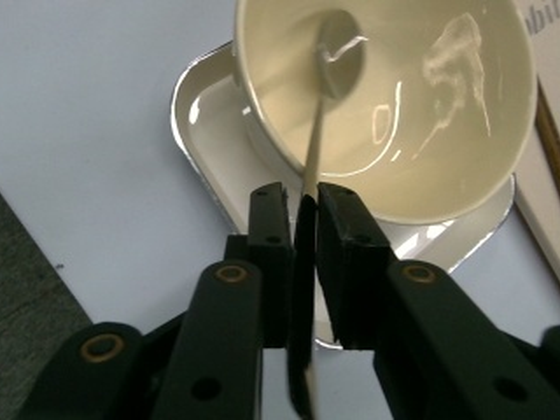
Looking at this photo, is pixel [328, 63] farther from the camera than pixel [62, 326]?
No
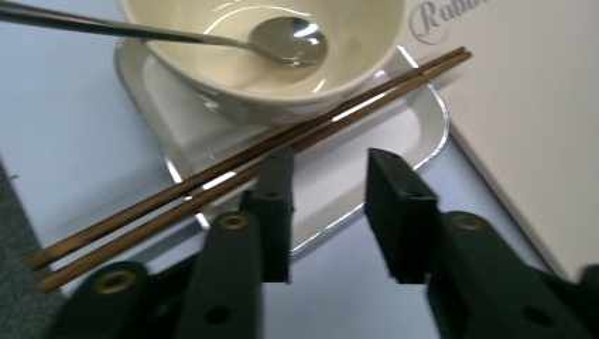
Looking at this photo, is pixel [582, 52] farther from the camera than the small silver tray seen at [406, 117]?
Yes
